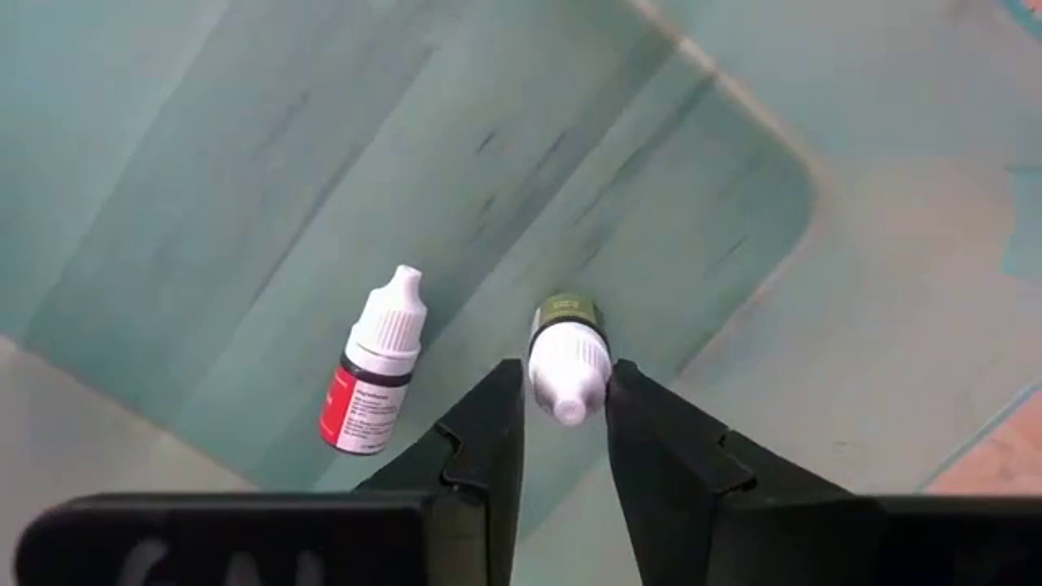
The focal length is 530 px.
Question: Check the length of the red-labelled bottle at <381, 350>. Use metres.
Answer: 0.048

Question: How wide is the red-labelled bottle at <381, 350> from the gripper's point of view? Use metres.
Answer: 0.016

